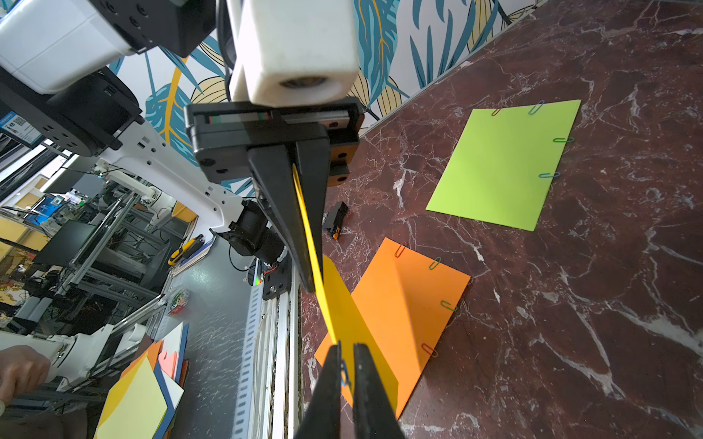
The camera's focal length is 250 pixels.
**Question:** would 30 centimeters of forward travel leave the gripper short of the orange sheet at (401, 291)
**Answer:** no

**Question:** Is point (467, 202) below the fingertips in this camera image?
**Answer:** No.

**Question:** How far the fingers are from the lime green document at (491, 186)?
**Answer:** The lime green document at (491, 186) is 35.8 centimeters away.

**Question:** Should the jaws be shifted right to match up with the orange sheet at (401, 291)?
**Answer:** yes

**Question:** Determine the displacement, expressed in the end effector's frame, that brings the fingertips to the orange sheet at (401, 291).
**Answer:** In the tool frame, the offset from the fingertips to the orange sheet at (401, 291) is 7.9 centimeters right, 16.3 centimeters down and 21.3 centimeters forward.

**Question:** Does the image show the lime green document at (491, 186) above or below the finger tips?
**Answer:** The lime green document at (491, 186) appears above the finger tips in the image.

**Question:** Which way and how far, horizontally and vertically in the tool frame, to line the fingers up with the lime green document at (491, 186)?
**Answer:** In the gripper's own frame, pointing the fingers straight at the lime green document at (491, 186) calls for a shift of 21.4 centimeters right and 3.9 centimeters down.

